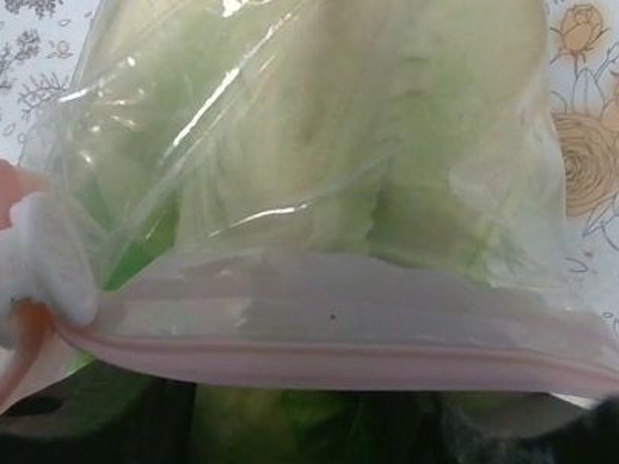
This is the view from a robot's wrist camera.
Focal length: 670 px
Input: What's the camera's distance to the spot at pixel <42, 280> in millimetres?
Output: 97 mm or so.
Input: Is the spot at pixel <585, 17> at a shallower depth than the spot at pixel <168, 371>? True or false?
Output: false
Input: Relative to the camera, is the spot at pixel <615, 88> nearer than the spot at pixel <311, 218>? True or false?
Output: false
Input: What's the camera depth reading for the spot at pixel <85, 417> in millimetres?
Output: About 69 mm.
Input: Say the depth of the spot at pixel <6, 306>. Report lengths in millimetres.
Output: Roughly 97 mm.
